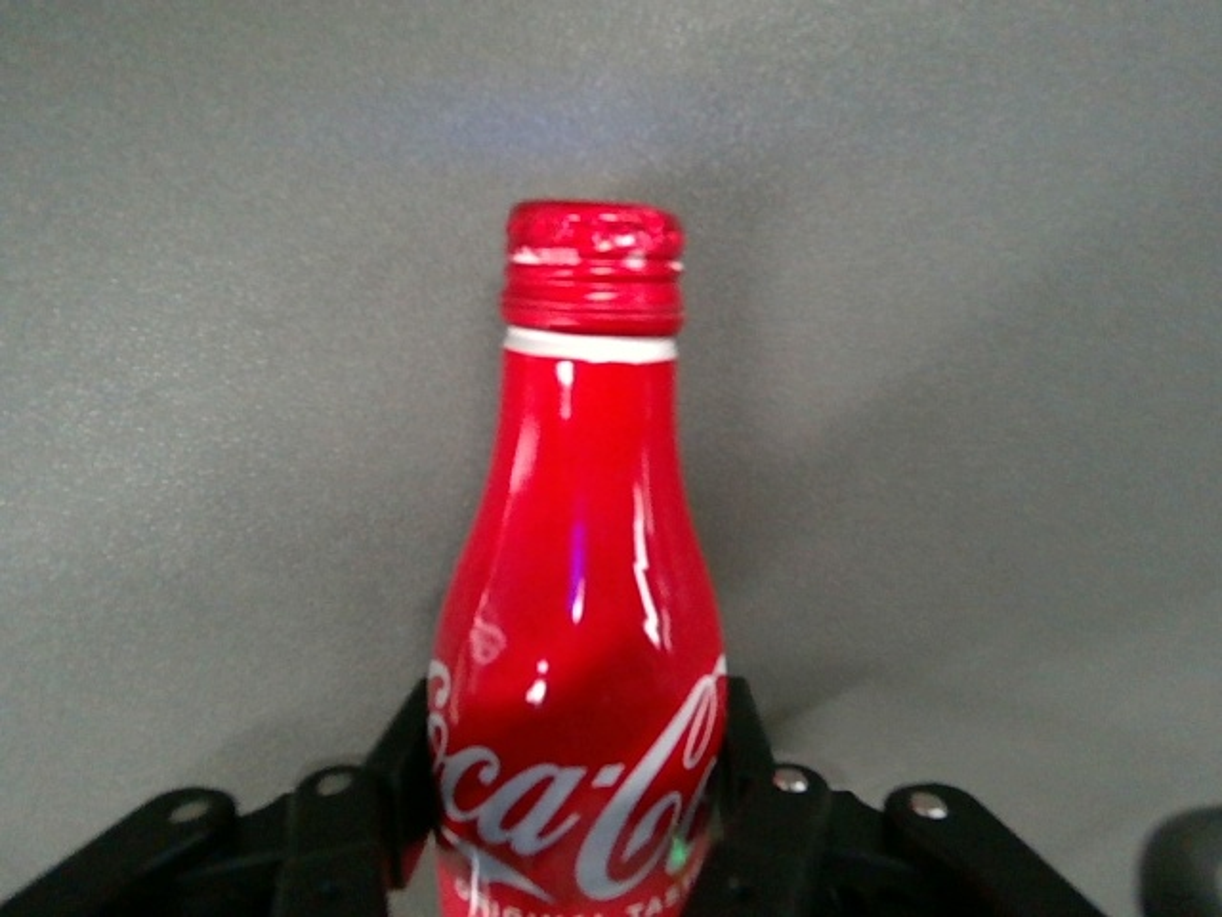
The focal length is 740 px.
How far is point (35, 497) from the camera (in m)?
0.143
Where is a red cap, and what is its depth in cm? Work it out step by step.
Location: (592, 268)
Edge pixels: (508, 264), (678, 271)
Span in pixels = √((678 − 508)² + (271 − 264)²) = 170 px
Physical span ≈ 2.6 cm
Distance = focal length × physical span / span in pixels = 740 × 2.6 / 170 = 11.3 cm
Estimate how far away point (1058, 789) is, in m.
0.169
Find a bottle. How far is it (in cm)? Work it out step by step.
Location: (579, 663)
Edge pixels: (461, 558), (701, 558)
Span in pixels = 701 − 461 = 240 px
Physical span ≈ 3.9 cm
Distance = focal length × physical span / span in pixels = 740 × 3.9 / 240 = 12.0 cm
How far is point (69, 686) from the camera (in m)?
0.152
